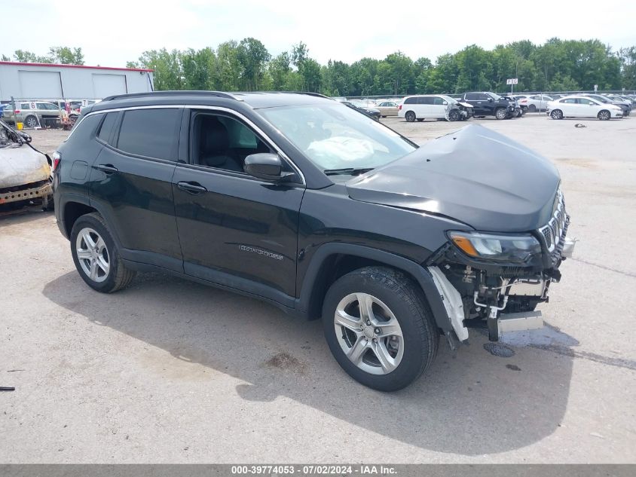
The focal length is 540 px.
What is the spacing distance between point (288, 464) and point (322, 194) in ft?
5.46

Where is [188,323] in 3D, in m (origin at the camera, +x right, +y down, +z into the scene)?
(-1.11, 0.73, 4.62)

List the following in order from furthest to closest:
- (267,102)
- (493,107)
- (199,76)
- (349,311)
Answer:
1. (199,76)
2. (493,107)
3. (267,102)
4. (349,311)

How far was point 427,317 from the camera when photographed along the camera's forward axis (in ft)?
10.7

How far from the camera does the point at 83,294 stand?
5334mm

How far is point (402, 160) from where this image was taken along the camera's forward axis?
151 inches

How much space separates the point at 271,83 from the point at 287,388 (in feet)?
219

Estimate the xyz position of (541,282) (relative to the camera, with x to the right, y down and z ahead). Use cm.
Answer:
(131, 26, 317)

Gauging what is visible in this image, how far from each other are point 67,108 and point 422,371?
37938 mm

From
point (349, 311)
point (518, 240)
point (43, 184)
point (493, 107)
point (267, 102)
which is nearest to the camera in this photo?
point (518, 240)

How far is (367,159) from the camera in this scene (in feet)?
13.7

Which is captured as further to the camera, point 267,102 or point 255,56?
point 255,56

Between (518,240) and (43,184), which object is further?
(43,184)

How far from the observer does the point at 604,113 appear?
112 feet

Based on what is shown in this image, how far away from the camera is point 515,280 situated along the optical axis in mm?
3128

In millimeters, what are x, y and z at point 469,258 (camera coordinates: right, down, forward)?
(852, 114, 3032)

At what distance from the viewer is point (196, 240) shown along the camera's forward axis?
429cm

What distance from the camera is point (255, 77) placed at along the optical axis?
6412cm

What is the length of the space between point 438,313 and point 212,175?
6.70 feet

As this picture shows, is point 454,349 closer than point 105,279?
Yes

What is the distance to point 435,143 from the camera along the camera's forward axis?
4.32 meters

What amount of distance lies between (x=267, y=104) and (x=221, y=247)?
46.8 inches

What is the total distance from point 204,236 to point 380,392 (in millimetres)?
1784
